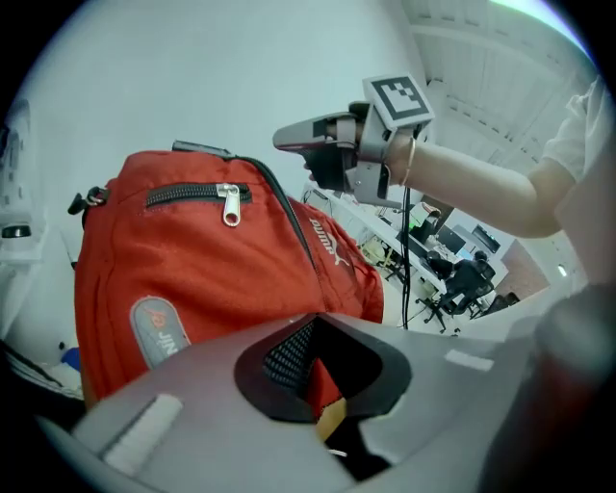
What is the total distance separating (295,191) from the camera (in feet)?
3.55

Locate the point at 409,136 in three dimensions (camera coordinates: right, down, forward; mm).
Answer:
(114, -125, 123)

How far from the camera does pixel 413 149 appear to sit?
0.423ft

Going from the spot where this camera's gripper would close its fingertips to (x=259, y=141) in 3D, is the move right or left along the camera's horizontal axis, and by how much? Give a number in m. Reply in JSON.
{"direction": "left", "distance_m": 0.285}

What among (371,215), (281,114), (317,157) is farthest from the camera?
(371,215)

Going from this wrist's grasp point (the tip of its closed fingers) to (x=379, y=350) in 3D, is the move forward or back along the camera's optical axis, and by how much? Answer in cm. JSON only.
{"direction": "back", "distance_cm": 5.2}

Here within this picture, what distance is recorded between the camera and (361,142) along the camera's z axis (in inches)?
4.90

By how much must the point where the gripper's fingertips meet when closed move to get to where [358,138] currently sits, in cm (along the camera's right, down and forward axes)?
(4.7, -17.4, 2.7)

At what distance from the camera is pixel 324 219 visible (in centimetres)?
39.1

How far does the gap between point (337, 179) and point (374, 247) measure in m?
2.23

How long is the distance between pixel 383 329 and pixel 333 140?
0.19m

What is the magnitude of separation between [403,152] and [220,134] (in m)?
0.80

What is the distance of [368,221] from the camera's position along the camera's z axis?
35.31 inches

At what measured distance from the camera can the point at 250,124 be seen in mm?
586

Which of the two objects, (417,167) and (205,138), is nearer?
(417,167)

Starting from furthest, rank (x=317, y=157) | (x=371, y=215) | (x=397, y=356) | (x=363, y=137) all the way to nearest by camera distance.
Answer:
(x=371, y=215), (x=317, y=157), (x=363, y=137), (x=397, y=356)

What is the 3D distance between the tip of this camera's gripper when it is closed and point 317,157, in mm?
188

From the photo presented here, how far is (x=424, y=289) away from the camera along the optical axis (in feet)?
7.14

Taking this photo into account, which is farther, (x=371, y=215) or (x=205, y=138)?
(x=371, y=215)

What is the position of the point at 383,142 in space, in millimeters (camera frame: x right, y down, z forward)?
(74, -104, 119)

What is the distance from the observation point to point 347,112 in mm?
126

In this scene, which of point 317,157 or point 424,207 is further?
point 424,207

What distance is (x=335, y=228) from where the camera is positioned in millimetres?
393

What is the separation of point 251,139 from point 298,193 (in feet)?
1.77

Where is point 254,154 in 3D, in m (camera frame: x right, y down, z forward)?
(-0.312, -0.514, 0.713)

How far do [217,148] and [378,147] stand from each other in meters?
0.73

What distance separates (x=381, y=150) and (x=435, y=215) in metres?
2.12
